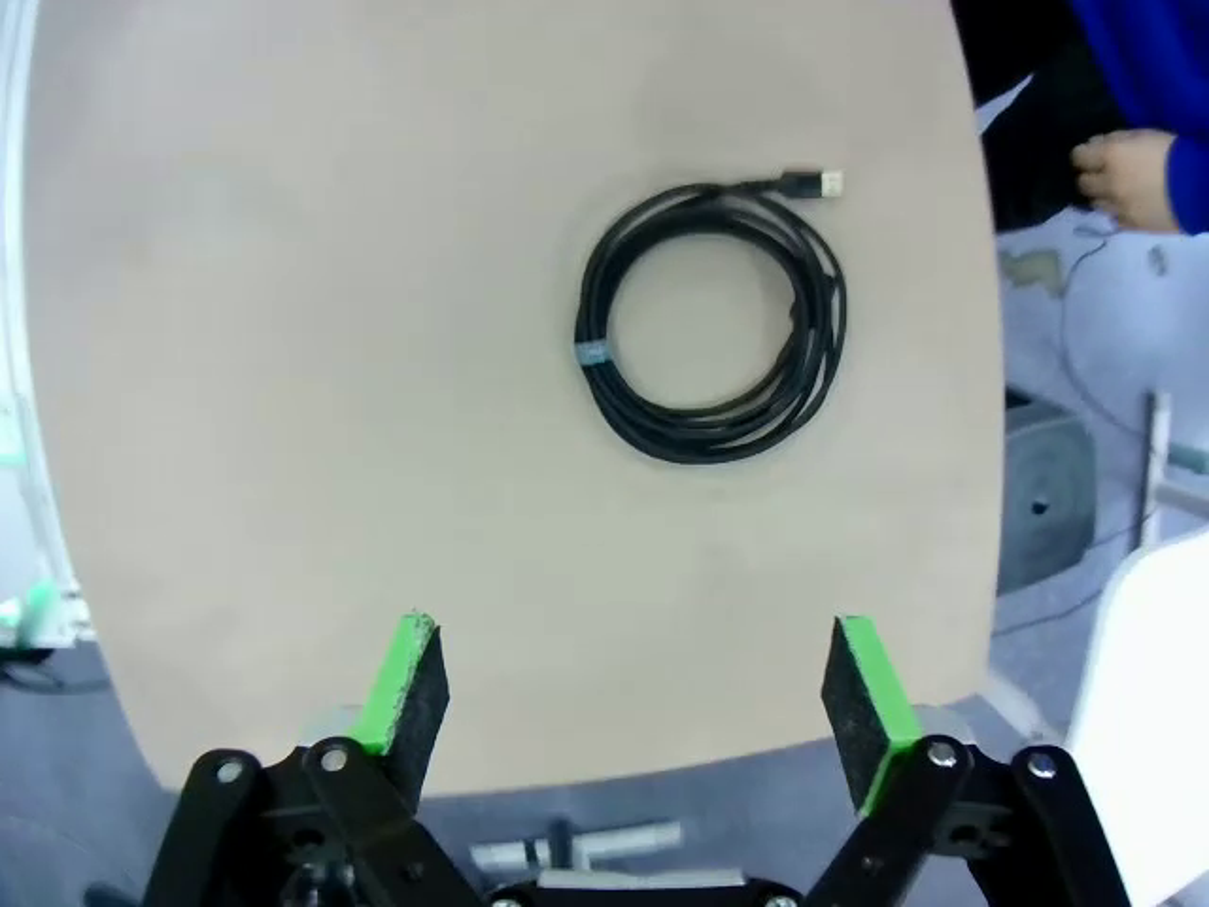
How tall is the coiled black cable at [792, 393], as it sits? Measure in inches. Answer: 0.7
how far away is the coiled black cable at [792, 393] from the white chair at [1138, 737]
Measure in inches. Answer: 20.2
